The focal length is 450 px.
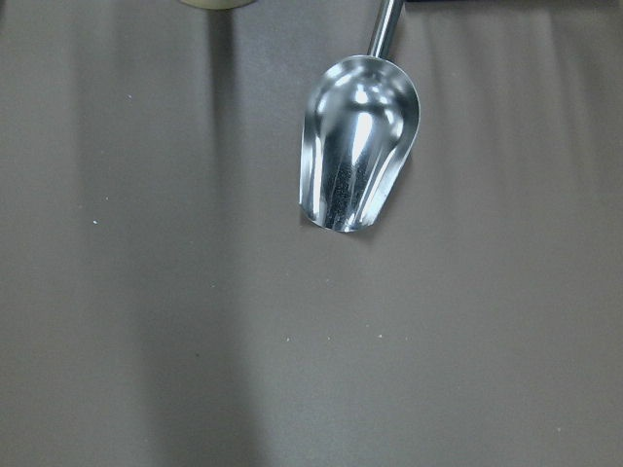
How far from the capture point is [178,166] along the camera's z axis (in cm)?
40.6

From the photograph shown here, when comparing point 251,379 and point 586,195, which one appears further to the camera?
point 586,195

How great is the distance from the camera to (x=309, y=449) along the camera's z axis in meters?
0.390

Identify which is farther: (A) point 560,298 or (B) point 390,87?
(A) point 560,298

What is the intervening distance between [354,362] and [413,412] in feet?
0.221

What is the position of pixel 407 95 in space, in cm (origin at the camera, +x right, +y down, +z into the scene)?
(8.0, -11.5, 37.9)

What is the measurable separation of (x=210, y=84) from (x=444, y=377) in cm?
33.9

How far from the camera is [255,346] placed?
0.396m

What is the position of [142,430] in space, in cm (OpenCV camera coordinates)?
(-14.6, 17.1, 38.6)

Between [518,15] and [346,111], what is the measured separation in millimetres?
206

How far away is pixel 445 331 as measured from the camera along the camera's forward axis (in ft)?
1.326

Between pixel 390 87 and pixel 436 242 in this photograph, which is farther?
pixel 436 242

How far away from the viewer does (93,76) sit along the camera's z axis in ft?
1.342

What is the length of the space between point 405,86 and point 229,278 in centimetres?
22.5

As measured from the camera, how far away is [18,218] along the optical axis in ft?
1.302

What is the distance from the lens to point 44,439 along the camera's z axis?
382 mm

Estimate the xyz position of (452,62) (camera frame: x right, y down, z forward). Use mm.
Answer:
(131, -160, 424)

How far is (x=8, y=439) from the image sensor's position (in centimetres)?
38.1

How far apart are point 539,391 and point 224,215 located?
0.324 metres

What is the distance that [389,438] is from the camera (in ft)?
1.294

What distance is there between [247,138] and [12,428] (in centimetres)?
32.2
